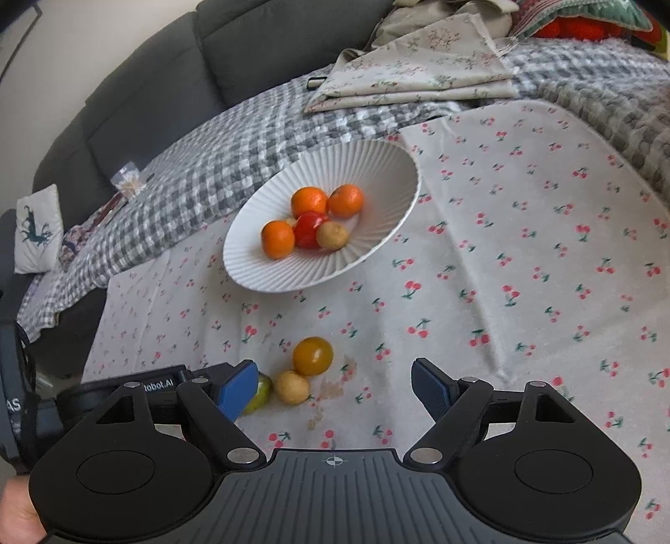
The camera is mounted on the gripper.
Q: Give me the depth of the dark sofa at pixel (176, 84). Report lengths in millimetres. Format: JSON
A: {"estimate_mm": 727}
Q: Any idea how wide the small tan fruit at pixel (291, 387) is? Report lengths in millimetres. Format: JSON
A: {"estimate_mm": 27}
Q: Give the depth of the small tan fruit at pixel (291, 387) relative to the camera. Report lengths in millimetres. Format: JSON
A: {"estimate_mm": 213}
